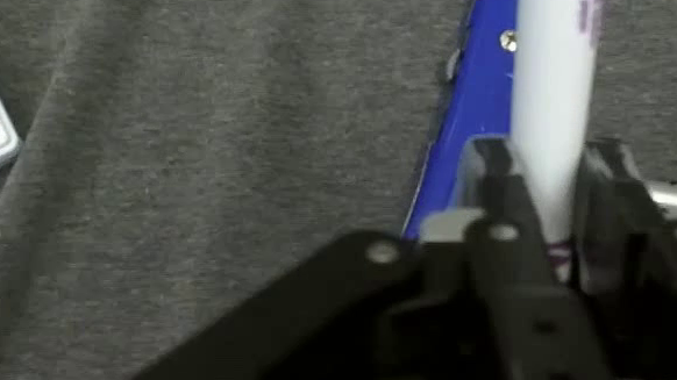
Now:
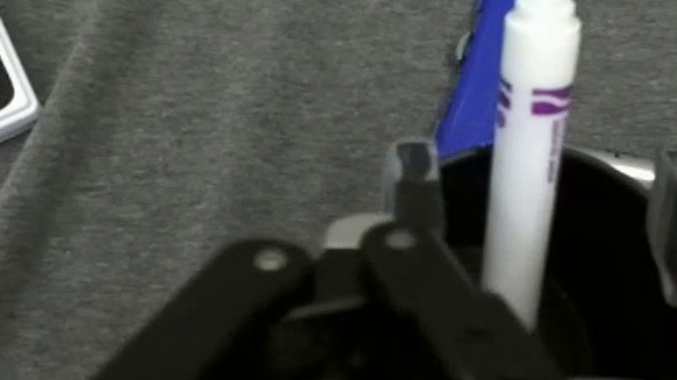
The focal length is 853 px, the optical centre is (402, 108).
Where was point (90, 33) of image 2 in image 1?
[68, 60]
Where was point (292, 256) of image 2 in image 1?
on the gripper
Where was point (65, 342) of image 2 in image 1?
out of view
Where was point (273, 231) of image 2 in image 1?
[266, 262]
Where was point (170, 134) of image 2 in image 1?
[156, 163]
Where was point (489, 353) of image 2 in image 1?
on the gripper
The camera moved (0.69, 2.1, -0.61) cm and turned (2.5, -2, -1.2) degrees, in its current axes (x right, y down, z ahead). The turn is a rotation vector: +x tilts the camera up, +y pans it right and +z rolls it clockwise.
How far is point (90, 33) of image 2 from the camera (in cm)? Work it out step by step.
Match in image 1: (68, 60)
Lens distortion: small
Without the rotation = (68, 60) rotated by (-2.5, 2, 1.2) degrees = (103, 91)
Shift in y = 91 - 33 = 58 px
Pixels from centre = 91 - 108 = -17 px
Depth = (focal length × move down - pixels from centre × move ahead) / shift = (853 × 2.1 - (-17) × (-0.61)) / 58 = (1791.3 - 10.37) / 58 = 1780.93 / 58 = 30.7 cm
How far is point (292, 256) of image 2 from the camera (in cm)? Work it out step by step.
Match in image 1: it moves with the camera, so can't triangulate
Depth by eye ≈ 11.9 cm
